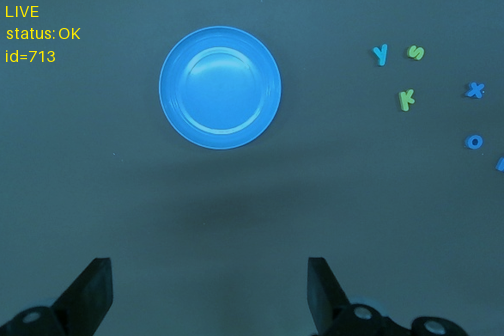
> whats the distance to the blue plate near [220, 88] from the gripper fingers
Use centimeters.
~41.5 centimeters.
